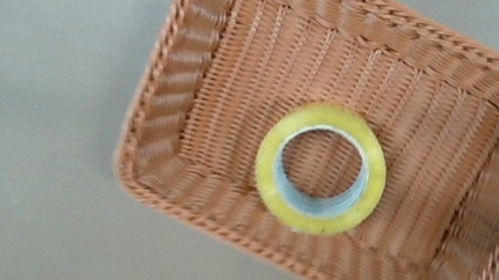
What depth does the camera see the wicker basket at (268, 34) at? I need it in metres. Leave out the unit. 0.486
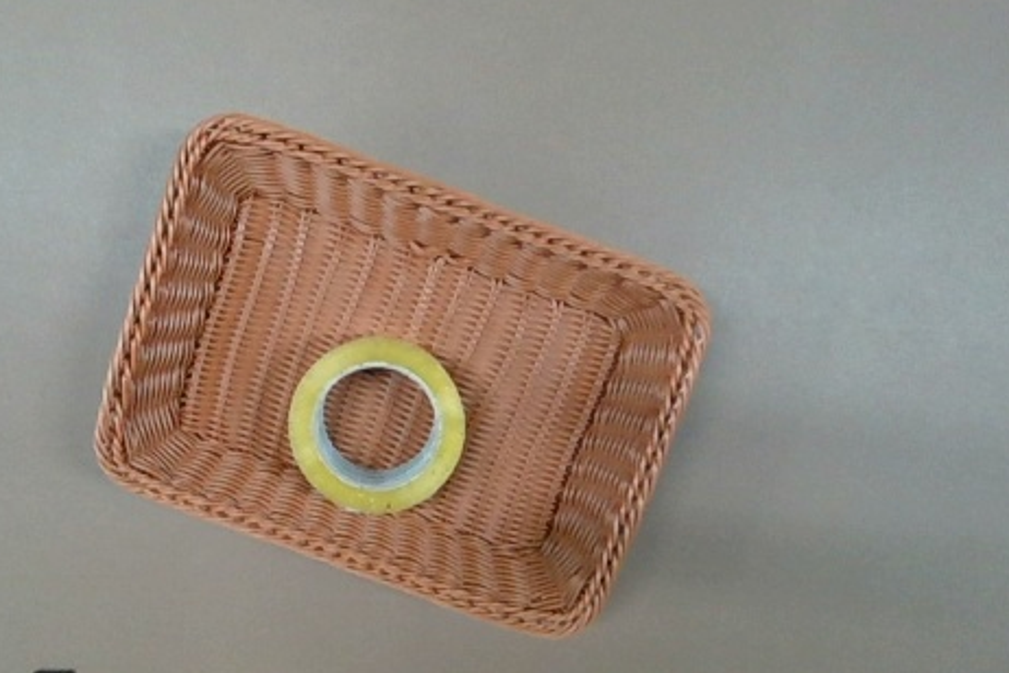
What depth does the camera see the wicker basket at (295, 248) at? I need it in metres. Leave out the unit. 0.576
